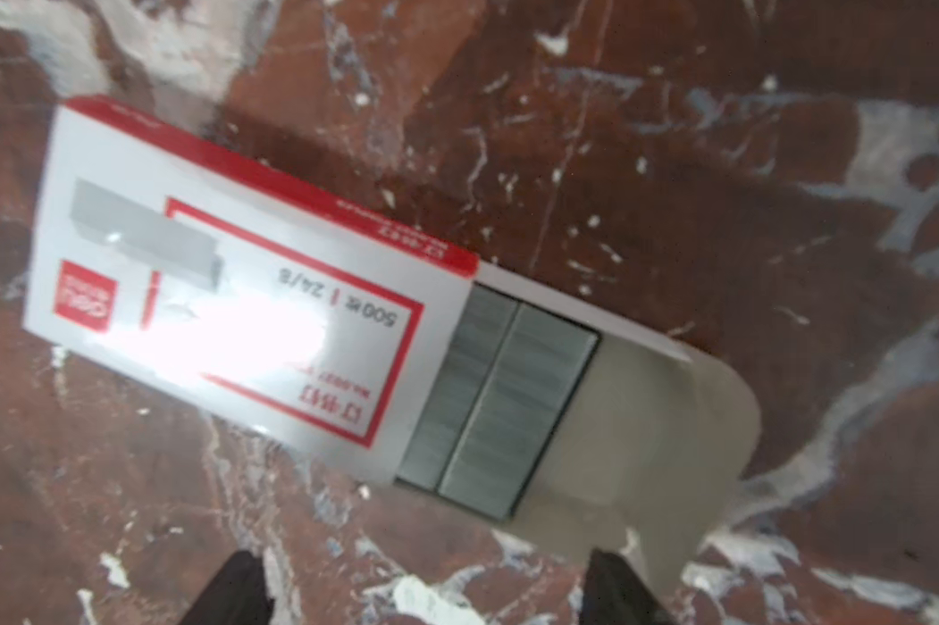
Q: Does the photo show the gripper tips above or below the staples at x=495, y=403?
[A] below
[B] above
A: [A]
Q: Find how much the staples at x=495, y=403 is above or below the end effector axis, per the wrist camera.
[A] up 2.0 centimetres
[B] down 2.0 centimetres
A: [A]
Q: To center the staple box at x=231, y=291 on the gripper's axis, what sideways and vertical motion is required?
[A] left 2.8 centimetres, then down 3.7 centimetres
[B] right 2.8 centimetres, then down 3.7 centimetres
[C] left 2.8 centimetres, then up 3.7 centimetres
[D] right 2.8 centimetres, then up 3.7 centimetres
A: [C]
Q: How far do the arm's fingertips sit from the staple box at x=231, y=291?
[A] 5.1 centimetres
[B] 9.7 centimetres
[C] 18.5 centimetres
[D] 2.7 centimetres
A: [A]
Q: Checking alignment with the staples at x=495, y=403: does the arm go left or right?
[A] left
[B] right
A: [B]
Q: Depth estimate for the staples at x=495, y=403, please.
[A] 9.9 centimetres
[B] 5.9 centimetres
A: [A]
